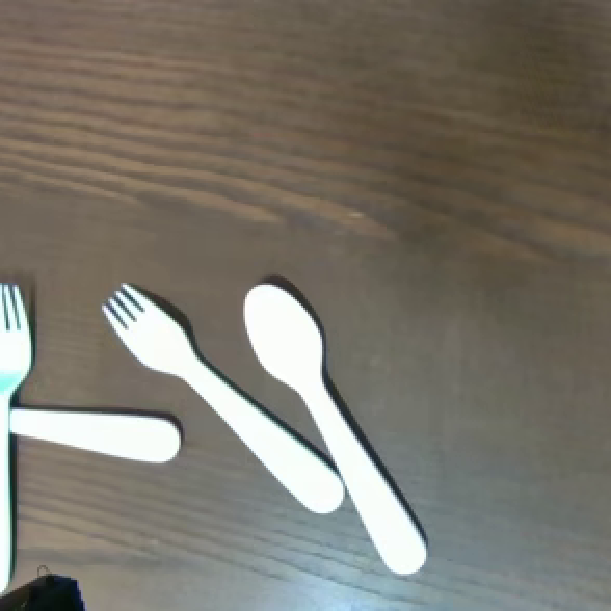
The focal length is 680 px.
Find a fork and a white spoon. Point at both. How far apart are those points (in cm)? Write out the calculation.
Fork: at (152, 333), depth ≈ 34.7 cm
White spoon: at (283, 329), depth ≈ 34.3 cm
Offset across the image ≈ 6.8 cm
Depth offset = 34.7 - 34.3 = 0.4 cm
Total distance = sqrt(offset across the image^2 + depth offset^2) = sqrt(6.8^2 + 0.4^2) = 6.8 cm
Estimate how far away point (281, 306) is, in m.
0.344
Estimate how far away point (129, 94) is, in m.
0.362
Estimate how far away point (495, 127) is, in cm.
34.8
